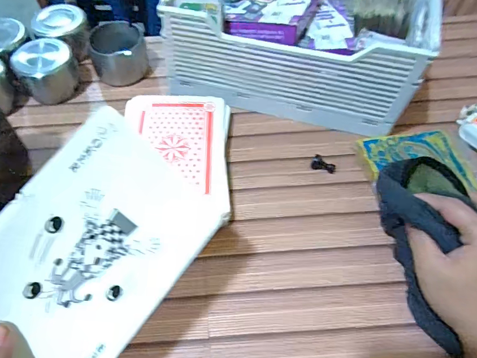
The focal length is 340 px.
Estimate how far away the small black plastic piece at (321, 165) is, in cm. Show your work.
Edges: (310, 162), (336, 167)
True size ≈ 3.2 cm
Apparent size = √((336 − 310)² + (167 − 162)²) = 26 px
Depth = focal length × true size ÷ apparent size = 340 × 3.2 ÷ 26 = 41.8 cm
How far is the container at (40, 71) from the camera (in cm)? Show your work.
Edges: (11, 68), (78, 69)
True size ≈ 9.4 cm
Apparent size = √((78 − 11)² + (69 − 68)²) = 67 px
Depth = focal length × true size ÷ apparent size = 340 × 9.4 ÷ 67 = 47.7 cm
